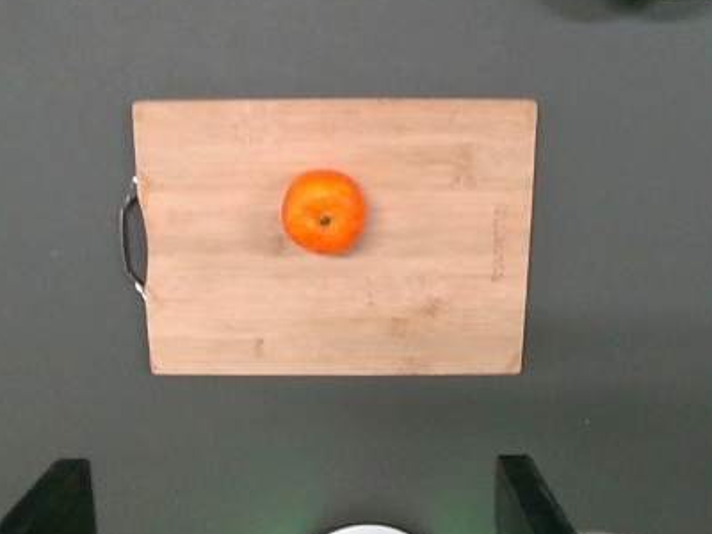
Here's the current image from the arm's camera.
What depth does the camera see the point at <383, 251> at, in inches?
23.2

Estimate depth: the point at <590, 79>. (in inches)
22.4

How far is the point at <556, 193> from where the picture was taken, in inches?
23.4

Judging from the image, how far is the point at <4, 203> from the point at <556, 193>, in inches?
18.7

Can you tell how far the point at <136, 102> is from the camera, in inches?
22.2

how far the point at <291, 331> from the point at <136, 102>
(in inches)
9.3

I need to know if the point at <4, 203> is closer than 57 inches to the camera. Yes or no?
yes

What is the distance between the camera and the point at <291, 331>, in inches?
23.9

